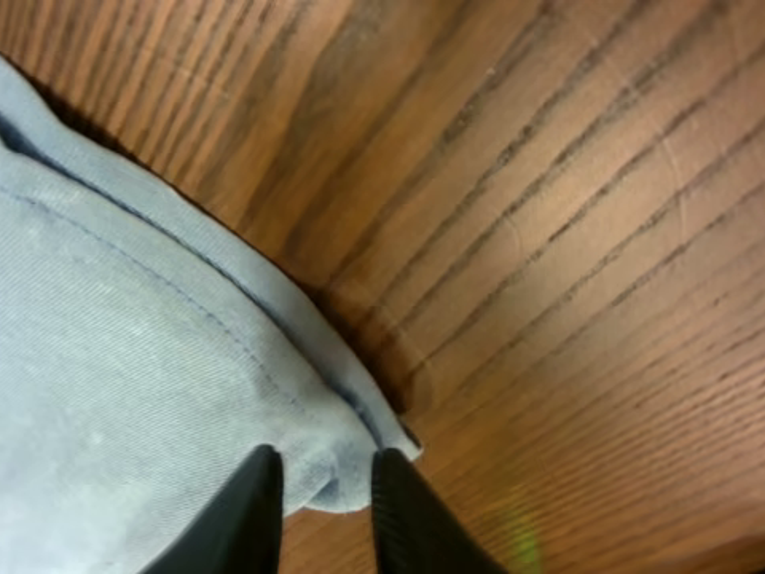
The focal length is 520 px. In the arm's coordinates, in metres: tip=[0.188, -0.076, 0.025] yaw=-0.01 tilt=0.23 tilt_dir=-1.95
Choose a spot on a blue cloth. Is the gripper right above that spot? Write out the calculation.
Blue cloth: at (72, 349)
Where the gripper would land: (337, 351)
Gap right in the image ≈ -0.068 m
Gap up in the image ≈ -0.008 m
Image right, in the arm's axes = (cos(yaw), sin(yaw)) = (cos(-0.01), sin(-0.01)) = (1.000, -0.010)
Image up, in the arm's axes = (-sin(yaw), cos(yaw)) = (0.010, 1.000)
Move = gap right · image right + gap up · image up = -0.068 · (1.000, -0.010) + (-0.008) · (0.010, 1.000) = (-0.068, -0.007) m
Target = tip + move = (0.188, -0.076) + (-0.068, -0.007) = (0.120, -0.083) m
Length of the move = √((-0.068)² + (-0.007)²) = 0.068 m
Lined up (within 0.02 m)? 0.068 ≥ 0.02, so no
